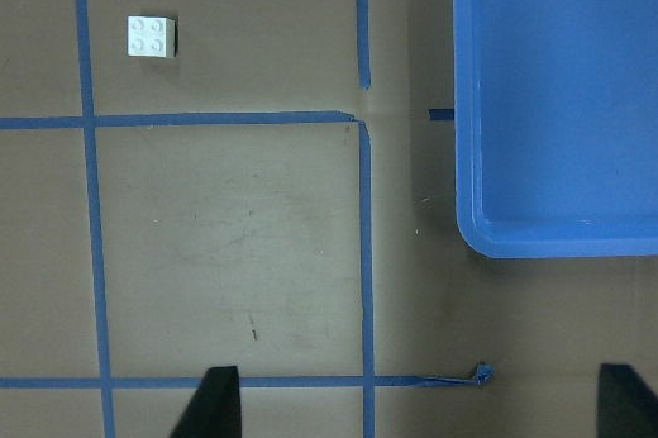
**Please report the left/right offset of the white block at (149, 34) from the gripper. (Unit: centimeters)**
Left by 20.3 centimeters

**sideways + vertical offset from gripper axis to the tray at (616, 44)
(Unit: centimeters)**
Right by 18.7 centimeters, up by 11.6 centimeters

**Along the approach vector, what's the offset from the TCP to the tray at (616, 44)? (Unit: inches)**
13.8 inches

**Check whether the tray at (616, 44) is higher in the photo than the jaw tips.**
Yes

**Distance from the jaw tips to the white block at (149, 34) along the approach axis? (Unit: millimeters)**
341 millimeters

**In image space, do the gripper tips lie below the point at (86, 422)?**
No

